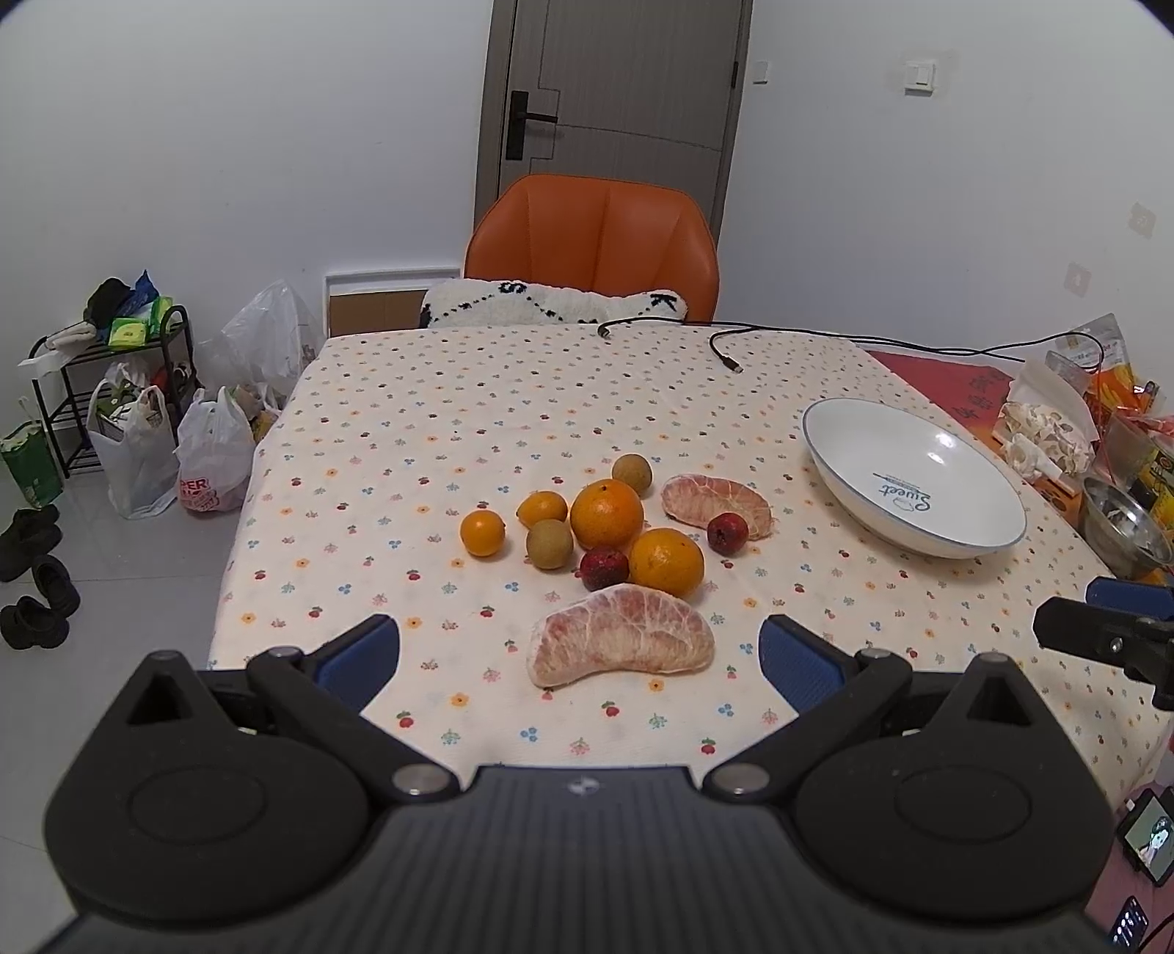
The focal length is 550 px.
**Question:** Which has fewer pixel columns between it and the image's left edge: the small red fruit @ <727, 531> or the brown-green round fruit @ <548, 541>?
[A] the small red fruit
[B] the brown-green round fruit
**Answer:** [B]

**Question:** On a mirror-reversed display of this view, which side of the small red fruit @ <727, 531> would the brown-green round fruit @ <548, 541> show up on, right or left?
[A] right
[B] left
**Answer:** [A]

